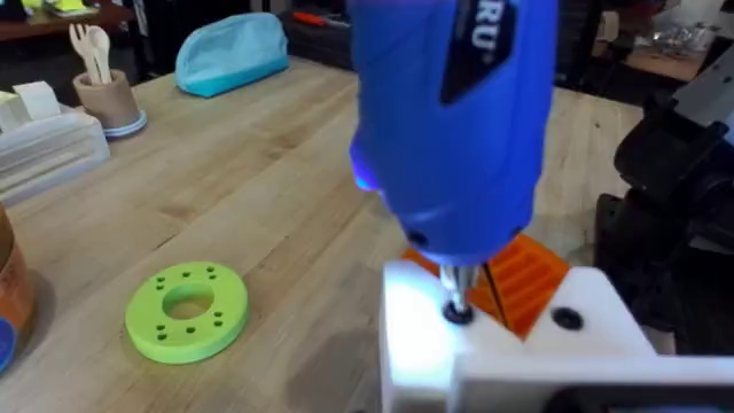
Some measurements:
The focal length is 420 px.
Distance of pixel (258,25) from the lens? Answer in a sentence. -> The camera is separated from pixel (258,25) by 27.9 inches.
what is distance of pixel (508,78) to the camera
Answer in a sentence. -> Pixel (508,78) has a depth from the camera of 4.0 inches.
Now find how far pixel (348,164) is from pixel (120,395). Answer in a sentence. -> Between pixel (120,395) and pixel (348,164), the distance is 13.7 inches.
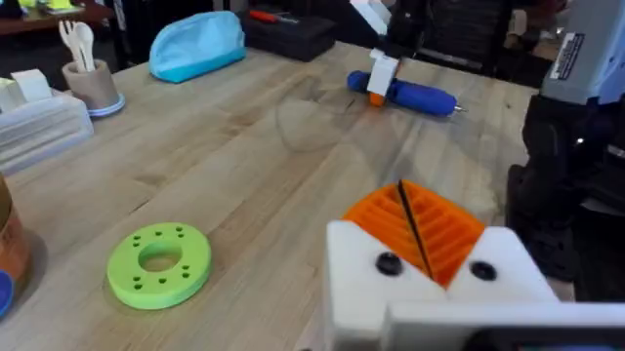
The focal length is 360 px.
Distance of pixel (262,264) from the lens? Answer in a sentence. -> The camera is separated from pixel (262,264) by 13.8 inches.
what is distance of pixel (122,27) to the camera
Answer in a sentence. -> Pixel (122,27) has a depth from the camera of 97.4 inches.
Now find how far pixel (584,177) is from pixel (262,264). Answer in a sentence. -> Between pixel (262,264) and pixel (584,177), the distance is 14.1 inches.
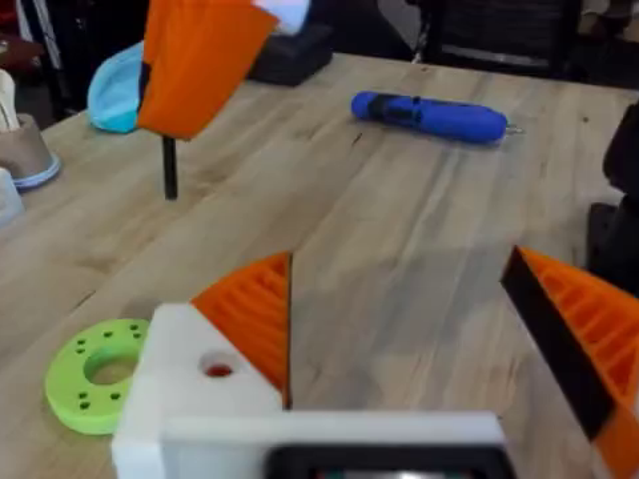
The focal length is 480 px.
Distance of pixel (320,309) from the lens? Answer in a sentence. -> The camera is separated from pixel (320,309) by 15.9 inches.
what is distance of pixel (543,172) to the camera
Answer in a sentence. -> Pixel (543,172) has a depth from the camera of 23.5 inches.
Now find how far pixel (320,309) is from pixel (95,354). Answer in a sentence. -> Between pixel (95,354) and pixel (320,309), the distance is 7.0 inches.
